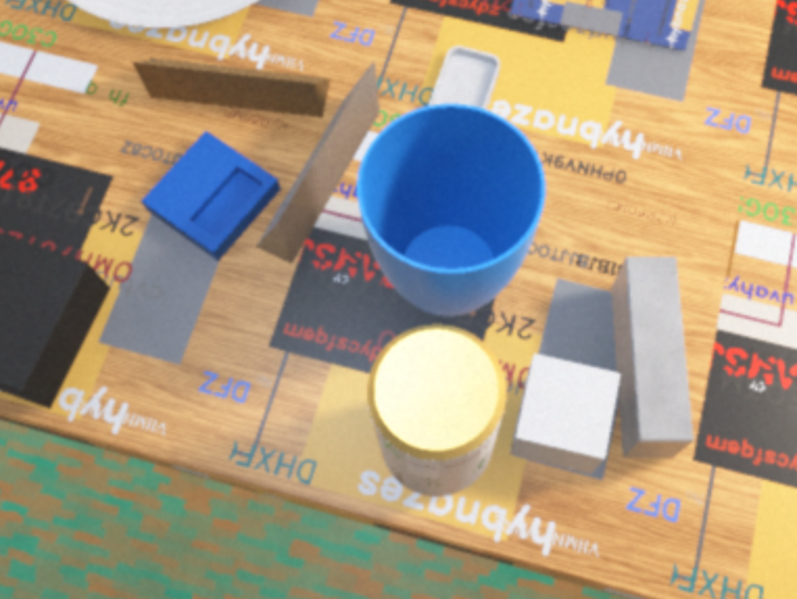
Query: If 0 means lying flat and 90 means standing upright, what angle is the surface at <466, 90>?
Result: 0 degrees
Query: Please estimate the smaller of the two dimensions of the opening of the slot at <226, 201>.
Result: 2.2 cm
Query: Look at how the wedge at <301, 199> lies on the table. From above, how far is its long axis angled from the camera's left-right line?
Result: 63 degrees
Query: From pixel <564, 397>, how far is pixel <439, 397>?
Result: 10.2 cm
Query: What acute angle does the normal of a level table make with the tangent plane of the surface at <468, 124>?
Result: 1 degree
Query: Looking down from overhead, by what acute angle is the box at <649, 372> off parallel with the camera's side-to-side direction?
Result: 89 degrees
